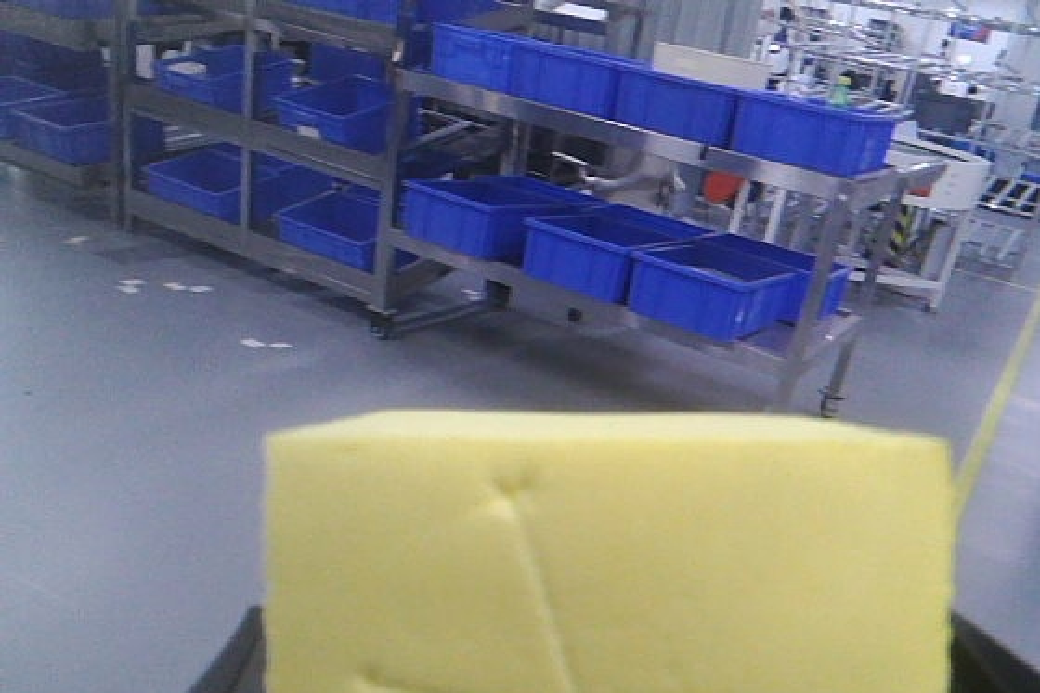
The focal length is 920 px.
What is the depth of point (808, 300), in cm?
234.0
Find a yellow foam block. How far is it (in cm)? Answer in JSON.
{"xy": [610, 614], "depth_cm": 7.8}
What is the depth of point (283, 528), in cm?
8.0
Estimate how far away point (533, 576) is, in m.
0.077
